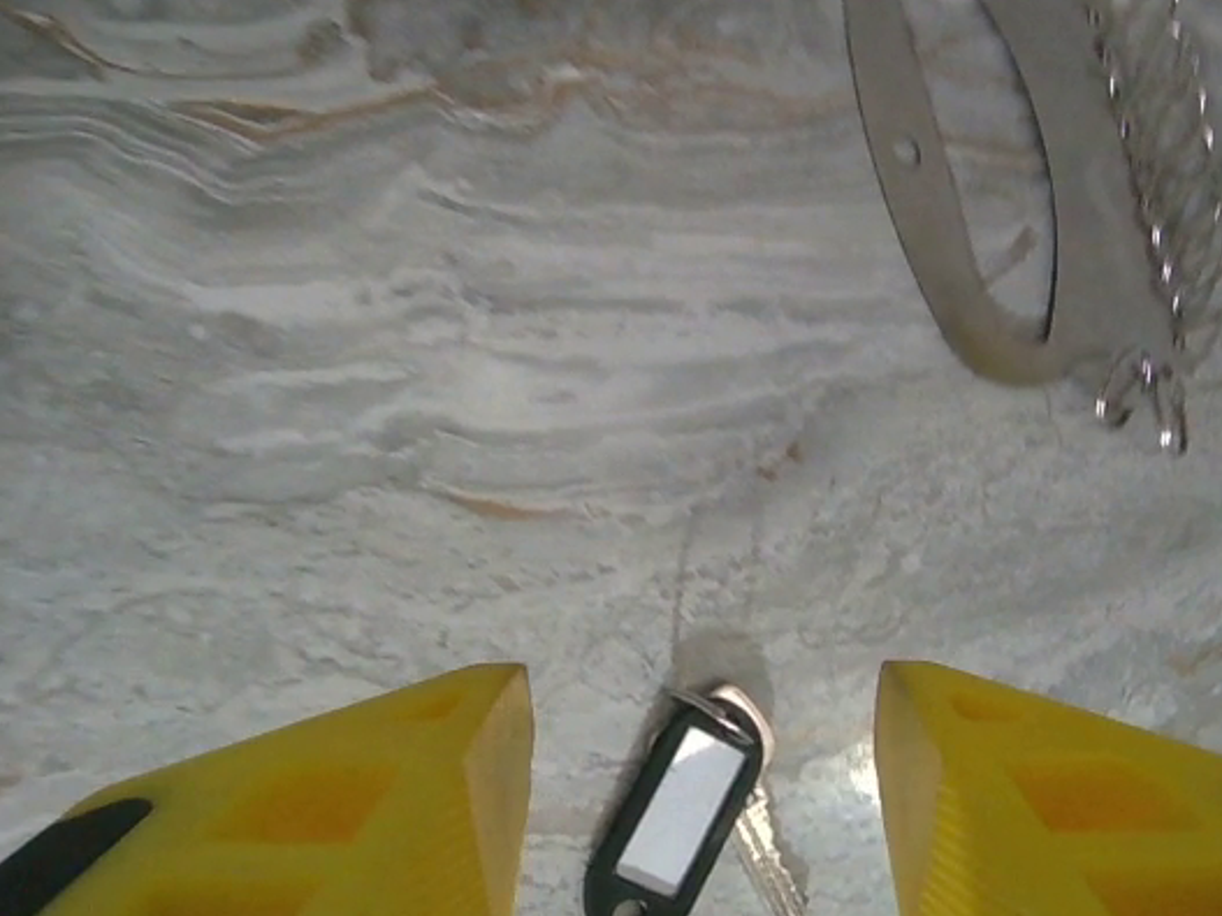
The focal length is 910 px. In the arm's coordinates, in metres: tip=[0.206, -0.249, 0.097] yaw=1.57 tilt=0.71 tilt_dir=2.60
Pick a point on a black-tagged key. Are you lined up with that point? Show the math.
Black-tagged key: pixel (675, 822)
Going straight down, the gripper lands at: (518, 625)
Error right in the picture ≈ 0.032 m
Error up in the picture ≈ -0.040 m
Picture right, in the arm's axes = (cos(yaw), sin(yaw)) = (cos(1.57), sin(1.57)) = (0.001, 1.000)
Picture up, in the arm's axes = (-sin(yaw), cos(yaw)) = (-1.000, 0.001)
Move = error right × picture right + error up × picture up = 0.032 × (0.001, 1.000) + (-0.040) × (-1.000, 0.001) = (0.040, 0.032) m
Target = tip + move = (0.206, -0.249) + (0.040, 0.032) = (0.246, -0.217) m
Length of the move = √(0.040² + 0.032²) = 0.051 m
Lined up (within 0.02 m)? 0.051 ≥ 0.02, so no
